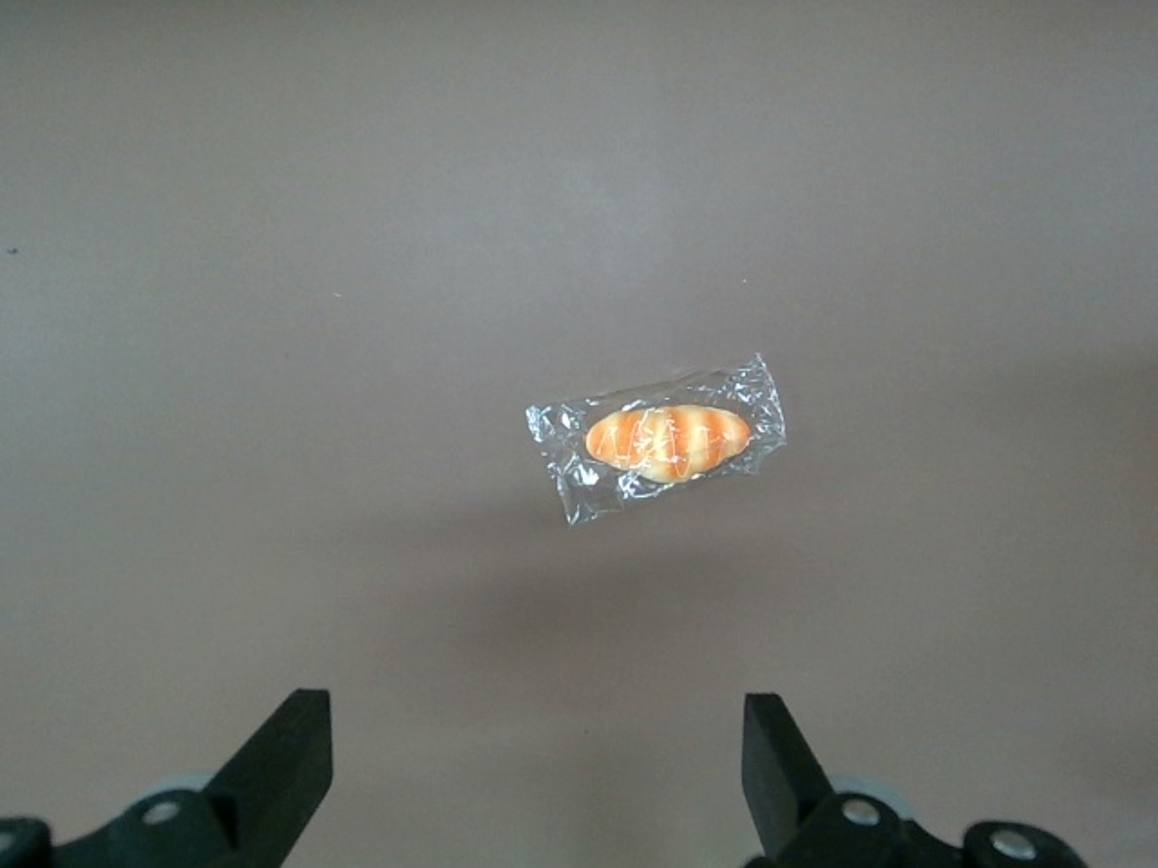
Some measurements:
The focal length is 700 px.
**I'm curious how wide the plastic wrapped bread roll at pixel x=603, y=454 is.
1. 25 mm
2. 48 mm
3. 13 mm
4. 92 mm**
4.

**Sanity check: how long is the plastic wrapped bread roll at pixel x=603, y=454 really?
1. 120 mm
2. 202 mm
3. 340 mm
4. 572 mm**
2.

